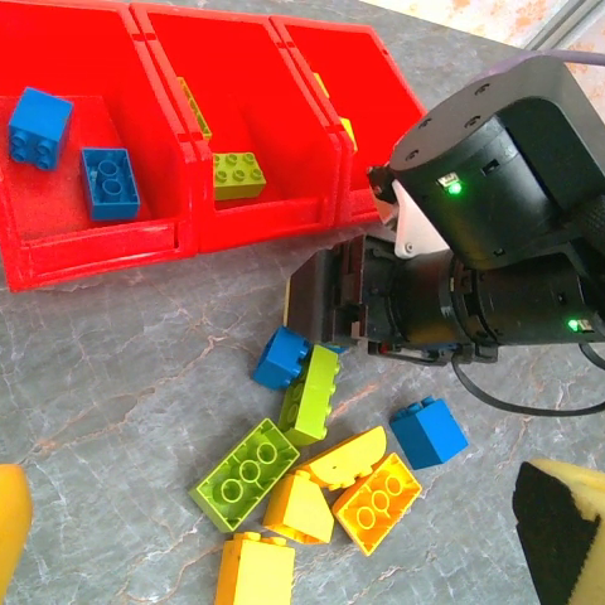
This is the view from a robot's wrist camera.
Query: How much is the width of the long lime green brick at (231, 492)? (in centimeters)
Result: 3.1
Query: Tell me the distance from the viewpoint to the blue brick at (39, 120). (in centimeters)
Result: 32.8
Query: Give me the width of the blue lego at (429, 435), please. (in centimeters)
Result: 4.4
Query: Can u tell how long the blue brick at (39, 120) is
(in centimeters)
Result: 4.8
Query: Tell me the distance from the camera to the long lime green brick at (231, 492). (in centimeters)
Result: 29.0
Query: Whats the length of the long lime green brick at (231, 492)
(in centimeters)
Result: 6.6
